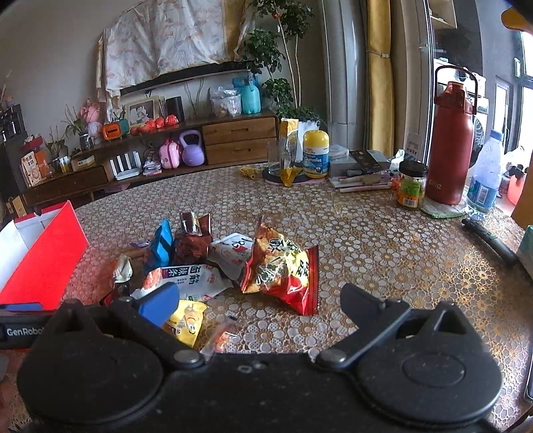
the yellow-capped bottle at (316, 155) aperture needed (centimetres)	6
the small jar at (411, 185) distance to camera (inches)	16
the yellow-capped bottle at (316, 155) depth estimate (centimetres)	53
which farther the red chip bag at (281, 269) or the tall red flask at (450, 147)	tall red flask
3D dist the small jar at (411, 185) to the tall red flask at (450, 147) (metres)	0.13
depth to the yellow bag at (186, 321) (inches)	9
